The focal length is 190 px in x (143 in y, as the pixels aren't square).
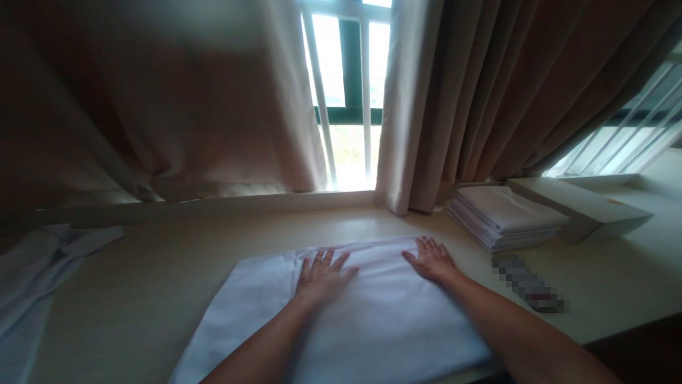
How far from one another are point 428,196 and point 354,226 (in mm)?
368

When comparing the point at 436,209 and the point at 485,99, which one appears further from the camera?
the point at 436,209

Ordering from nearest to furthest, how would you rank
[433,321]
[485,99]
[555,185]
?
1. [433,321]
2. [485,99]
3. [555,185]

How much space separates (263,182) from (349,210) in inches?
12.73

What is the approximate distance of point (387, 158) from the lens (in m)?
0.589

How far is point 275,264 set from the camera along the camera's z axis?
19.96 inches

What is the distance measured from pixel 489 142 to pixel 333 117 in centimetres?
58.0

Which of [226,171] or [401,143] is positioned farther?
[226,171]

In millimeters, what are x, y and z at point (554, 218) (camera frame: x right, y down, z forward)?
(527, 87, 365)

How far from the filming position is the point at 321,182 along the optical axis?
744 millimetres

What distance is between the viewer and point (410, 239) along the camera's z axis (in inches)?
21.01

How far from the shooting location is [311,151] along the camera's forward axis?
65.1cm

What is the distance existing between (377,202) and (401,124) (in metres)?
0.363

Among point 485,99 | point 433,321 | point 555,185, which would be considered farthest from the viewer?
point 555,185

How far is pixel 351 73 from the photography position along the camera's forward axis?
58.3 centimetres

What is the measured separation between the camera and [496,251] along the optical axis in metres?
0.425

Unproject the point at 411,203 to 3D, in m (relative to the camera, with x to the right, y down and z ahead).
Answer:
(0.234, 0.049, 0.606)

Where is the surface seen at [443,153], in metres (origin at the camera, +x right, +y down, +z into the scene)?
(0.292, -0.152, 0.510)

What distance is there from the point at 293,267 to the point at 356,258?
0.150 meters

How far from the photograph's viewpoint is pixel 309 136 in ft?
2.050

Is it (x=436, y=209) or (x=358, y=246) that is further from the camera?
(x=436, y=209)

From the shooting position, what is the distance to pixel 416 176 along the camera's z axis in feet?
1.820

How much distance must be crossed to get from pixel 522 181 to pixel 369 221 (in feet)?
2.185
